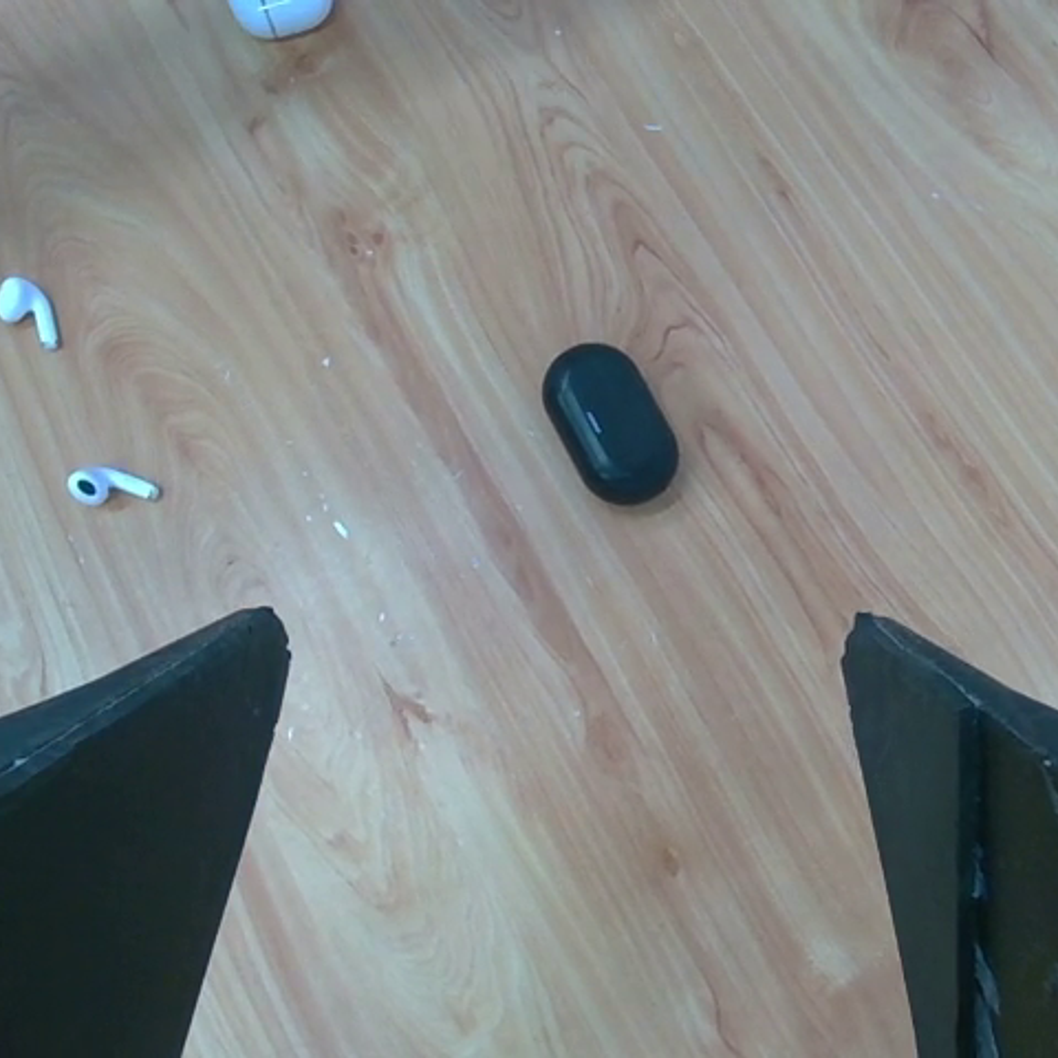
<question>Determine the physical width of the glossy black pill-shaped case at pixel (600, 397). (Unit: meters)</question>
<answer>0.038 m</answer>
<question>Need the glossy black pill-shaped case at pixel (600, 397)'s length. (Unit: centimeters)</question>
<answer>6.6 cm</answer>
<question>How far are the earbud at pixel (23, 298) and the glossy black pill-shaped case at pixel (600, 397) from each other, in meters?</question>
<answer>0.237 m</answer>
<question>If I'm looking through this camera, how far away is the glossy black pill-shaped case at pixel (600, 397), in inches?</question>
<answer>14.1 in</answer>
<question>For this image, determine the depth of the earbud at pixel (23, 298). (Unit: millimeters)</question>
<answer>378 mm</answer>
